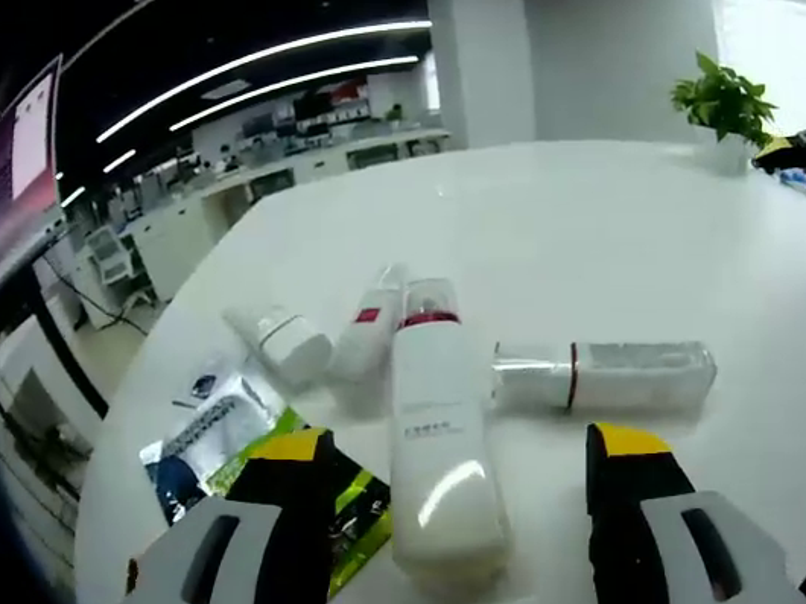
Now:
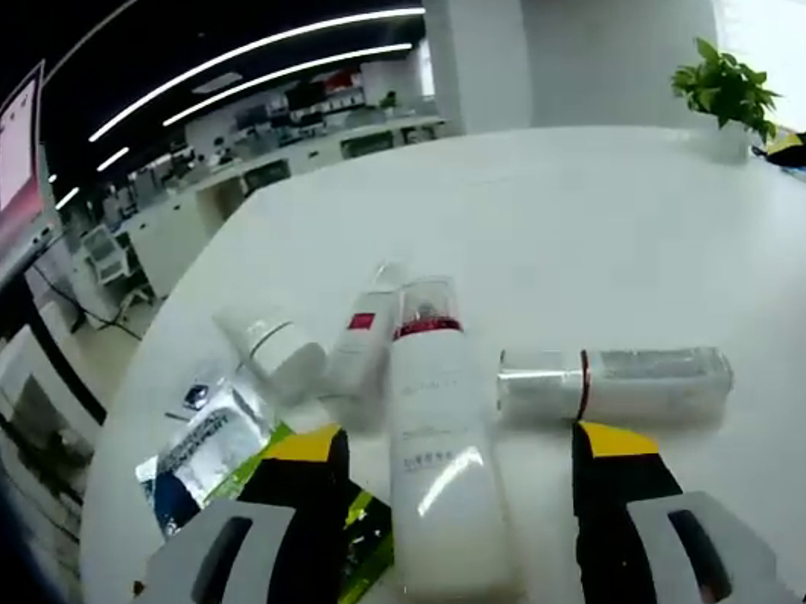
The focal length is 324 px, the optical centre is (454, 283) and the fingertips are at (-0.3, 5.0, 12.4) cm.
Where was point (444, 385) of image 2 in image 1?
[442, 374]
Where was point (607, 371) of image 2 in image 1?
[595, 363]
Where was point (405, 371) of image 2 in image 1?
[406, 361]
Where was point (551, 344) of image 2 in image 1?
[544, 338]
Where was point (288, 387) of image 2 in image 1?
[295, 376]
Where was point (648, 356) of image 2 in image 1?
[634, 349]
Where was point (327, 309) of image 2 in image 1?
[333, 307]
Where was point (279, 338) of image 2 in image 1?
[288, 330]
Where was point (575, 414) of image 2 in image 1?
[565, 403]
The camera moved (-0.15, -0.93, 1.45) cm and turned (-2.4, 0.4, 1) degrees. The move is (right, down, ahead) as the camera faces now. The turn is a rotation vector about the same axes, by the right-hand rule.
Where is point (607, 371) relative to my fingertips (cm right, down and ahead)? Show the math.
Same point in image 1: (595, 363)
Lens distortion: too large to triangulate
Depth ~ 13.2 cm
Right of the camera ~ 6.9 cm
Down from the camera ~ 4.0 cm
From the fingertips = (right, down, depth) - fingertips = (6.9, 4.0, 13.2) - (-0.3, 5.0, 12.4) = (7.2, -1.0, 0.8) cm
Between the fingers? no
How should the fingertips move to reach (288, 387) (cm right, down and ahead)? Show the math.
Same point in image 1: (295, 376)
Lens distortion: too large to triangulate
Depth ~ 16.6 cm
Right of the camera ~ -9.9 cm
Down from the camera ~ 6.1 cm
From the fingertips = (right, down, depth) - fingertips = (-9.9, 6.1, 16.6) - (-0.3, 5.0, 12.4) = (-9.6, 1.1, 4.2) cm
Between the fingers? no
